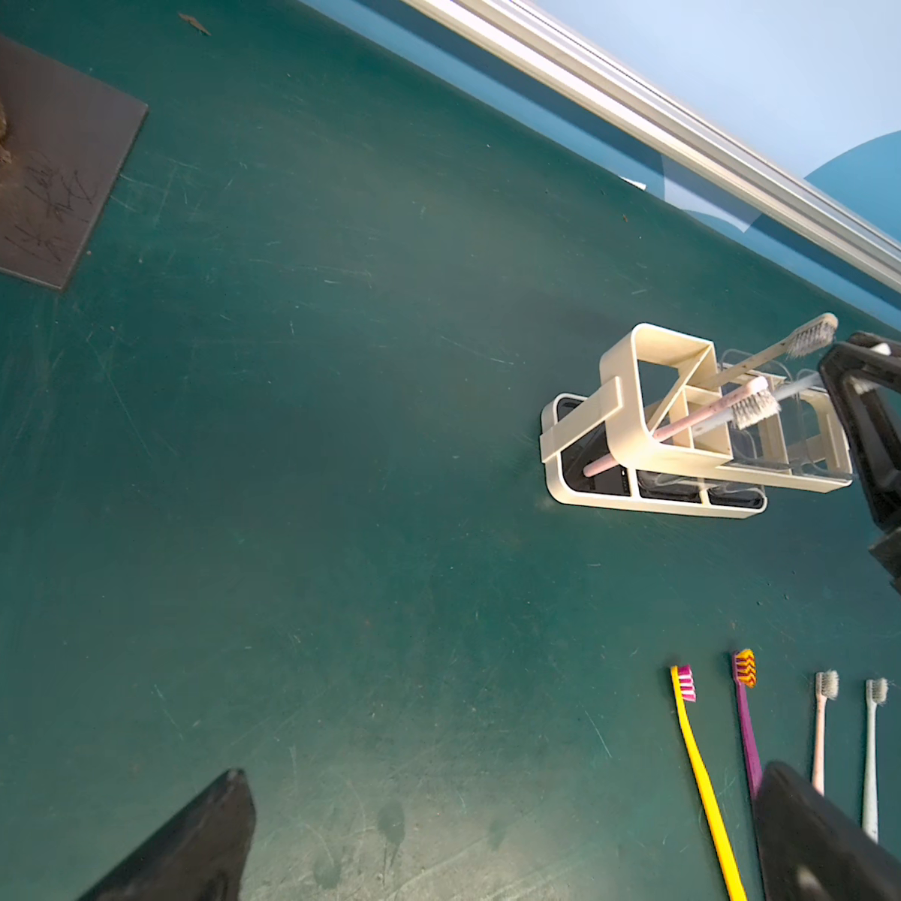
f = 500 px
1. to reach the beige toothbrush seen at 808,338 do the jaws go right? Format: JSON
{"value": true}
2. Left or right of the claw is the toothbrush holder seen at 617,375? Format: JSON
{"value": "right"}
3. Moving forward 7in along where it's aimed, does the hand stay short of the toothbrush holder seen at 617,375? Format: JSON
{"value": true}
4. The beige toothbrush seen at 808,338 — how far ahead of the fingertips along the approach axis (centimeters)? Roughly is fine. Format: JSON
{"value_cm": 21}
